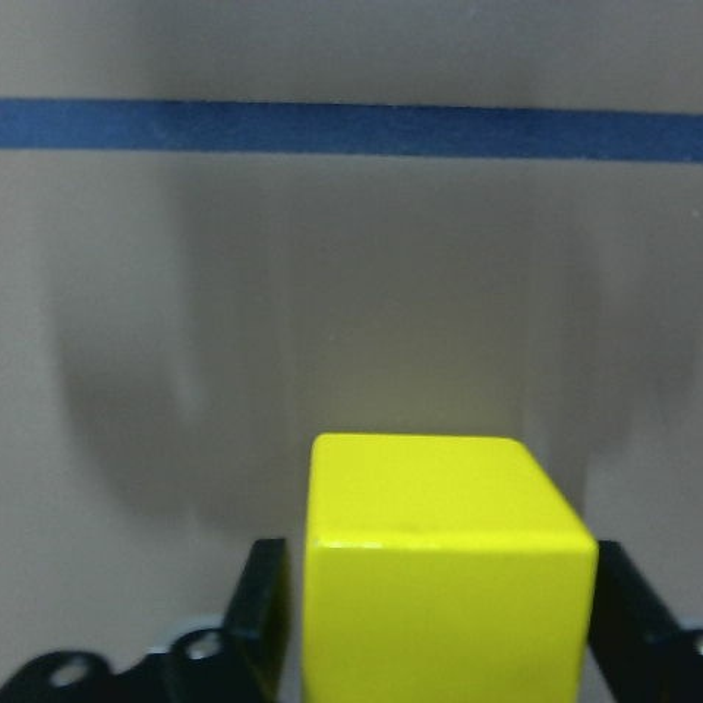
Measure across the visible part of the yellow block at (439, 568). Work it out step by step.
Physical span ≈ 5.0 cm
Endpoints: (305, 568), (593, 568)
Span in pixels = 593 - 305 = 288 px
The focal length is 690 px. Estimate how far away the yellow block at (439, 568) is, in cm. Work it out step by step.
Depth = focal length × physical span / span in pixels = 690 × 5.0 / 288 = 12.0 cm
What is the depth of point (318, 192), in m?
0.152
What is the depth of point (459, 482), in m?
0.143
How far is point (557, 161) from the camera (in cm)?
15.3
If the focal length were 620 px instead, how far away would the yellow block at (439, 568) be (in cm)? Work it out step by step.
Depth = focal length × physical span / span in pixels = 620 × 5.0 / 288 = 10.8 cm
